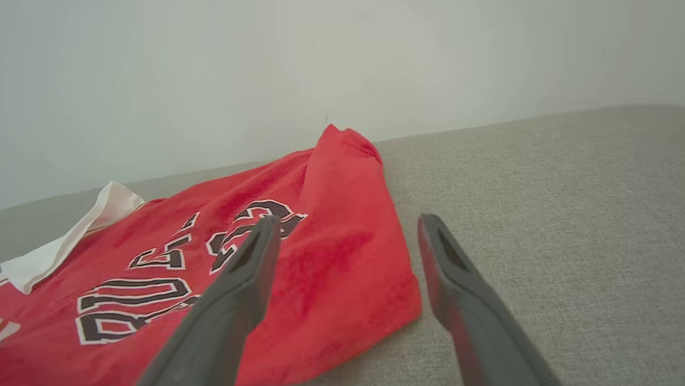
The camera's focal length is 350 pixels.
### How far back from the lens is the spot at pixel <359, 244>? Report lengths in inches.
It's roughly 8.7 in from the lens.

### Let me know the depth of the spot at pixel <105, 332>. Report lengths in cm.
I'd say 18.7 cm.

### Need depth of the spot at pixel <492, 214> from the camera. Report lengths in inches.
9.9 in or so.

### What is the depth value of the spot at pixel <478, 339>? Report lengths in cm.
The depth is 6.6 cm.

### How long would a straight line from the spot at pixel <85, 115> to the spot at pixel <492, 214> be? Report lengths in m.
The distance is about 0.734 m.

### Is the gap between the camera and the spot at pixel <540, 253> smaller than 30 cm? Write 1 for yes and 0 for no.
1

